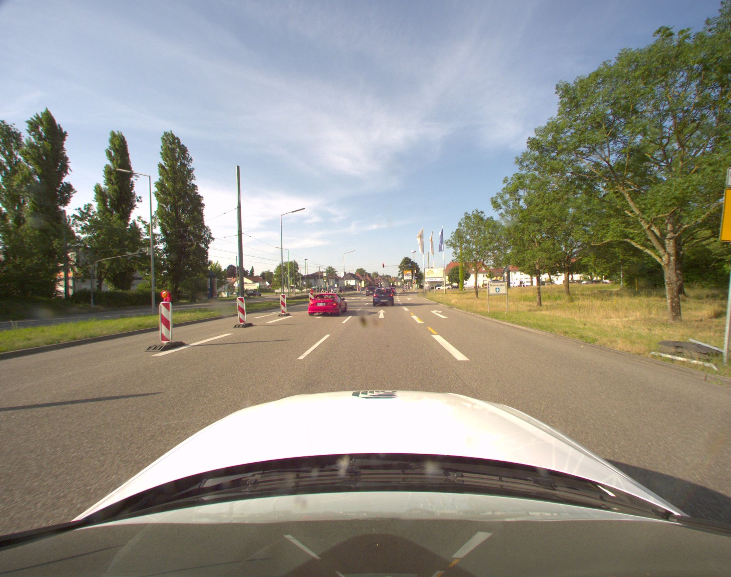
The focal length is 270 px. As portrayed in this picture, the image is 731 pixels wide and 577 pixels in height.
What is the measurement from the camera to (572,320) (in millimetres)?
10811

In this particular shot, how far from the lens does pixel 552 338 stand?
312 inches

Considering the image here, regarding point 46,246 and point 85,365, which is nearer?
point 85,365

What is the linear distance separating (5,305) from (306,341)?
1117 inches

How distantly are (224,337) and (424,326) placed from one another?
6945 millimetres

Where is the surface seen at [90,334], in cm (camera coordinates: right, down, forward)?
(-845, 141, 826)

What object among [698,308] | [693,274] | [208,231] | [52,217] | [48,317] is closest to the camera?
[698,308]

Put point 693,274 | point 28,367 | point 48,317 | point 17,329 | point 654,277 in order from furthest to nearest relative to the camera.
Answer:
point 654,277
point 693,274
point 48,317
point 17,329
point 28,367

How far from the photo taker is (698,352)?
4.92 m

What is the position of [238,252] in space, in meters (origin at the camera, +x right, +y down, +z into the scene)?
(-9.82, -2.57, 20.37)

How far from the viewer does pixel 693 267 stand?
88.4ft

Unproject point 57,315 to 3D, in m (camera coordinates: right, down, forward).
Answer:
(-25.44, 2.32, 22.22)

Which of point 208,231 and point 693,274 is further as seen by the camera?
point 208,231

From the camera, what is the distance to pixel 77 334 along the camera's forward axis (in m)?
8.34

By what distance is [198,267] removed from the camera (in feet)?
167

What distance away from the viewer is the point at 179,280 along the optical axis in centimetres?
4883

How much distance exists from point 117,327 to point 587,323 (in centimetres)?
1702

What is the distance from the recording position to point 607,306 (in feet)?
43.1

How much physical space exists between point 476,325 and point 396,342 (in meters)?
4.67

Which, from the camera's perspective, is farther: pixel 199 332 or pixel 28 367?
pixel 199 332

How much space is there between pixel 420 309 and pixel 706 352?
13.4 m

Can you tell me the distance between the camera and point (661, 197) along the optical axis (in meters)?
6.36

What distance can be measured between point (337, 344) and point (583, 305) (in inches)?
535
